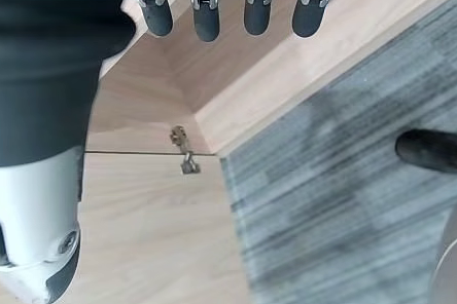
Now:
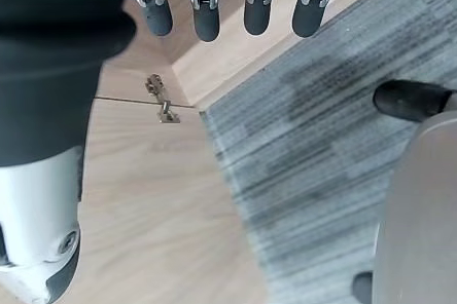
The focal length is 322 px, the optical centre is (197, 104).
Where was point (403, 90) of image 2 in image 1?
[426, 140]
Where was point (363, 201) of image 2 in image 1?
[392, 255]
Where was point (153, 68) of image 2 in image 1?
[177, 119]
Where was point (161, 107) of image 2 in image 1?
[183, 157]
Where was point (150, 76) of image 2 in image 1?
[174, 127]
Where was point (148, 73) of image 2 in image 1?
[173, 124]
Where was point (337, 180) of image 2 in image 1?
[362, 232]
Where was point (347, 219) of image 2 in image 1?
[375, 274]
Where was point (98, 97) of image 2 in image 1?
[123, 150]
